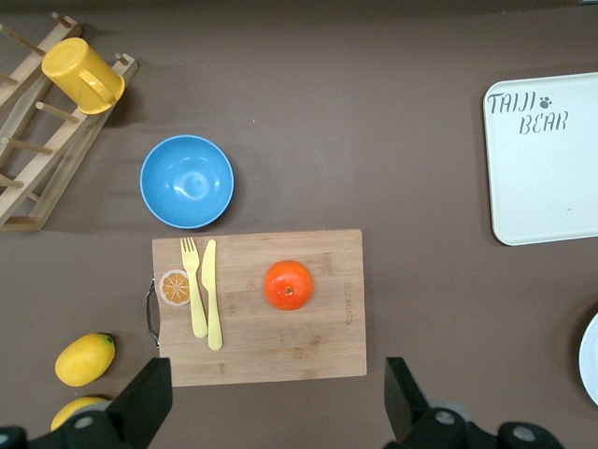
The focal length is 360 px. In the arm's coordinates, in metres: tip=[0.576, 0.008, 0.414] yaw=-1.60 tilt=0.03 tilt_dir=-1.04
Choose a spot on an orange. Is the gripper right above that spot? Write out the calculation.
Orange: pixel (288, 283)
Where the gripper would land: (290, 248)
Error right in the picture ~ -0.004 m
Error up in the picture ~ -0.043 m
Picture right, in the arm's axes = (cos(yaw), sin(yaw)) = (cos(-1.60), sin(-1.60)) = (-0.029, -1.000)
Picture up, in the arm's axes = (-sin(yaw), cos(yaw)) = (1.000, -0.029)
Move = error right * picture right + error up * picture up = -0.004 * (-0.029, -1.000) + (-0.043) * (1.000, -0.029) = (-0.043, 0.005) m
New position = tip + move = (0.576, 0.008) + (-0.043, 0.005) = (0.533, 0.013) m
Distance to move = sqrt((-0.043)**2 + 0.005**2) = 0.043 m
Lined up (within 0.02 m)? 0.043 >= 0.02, so no
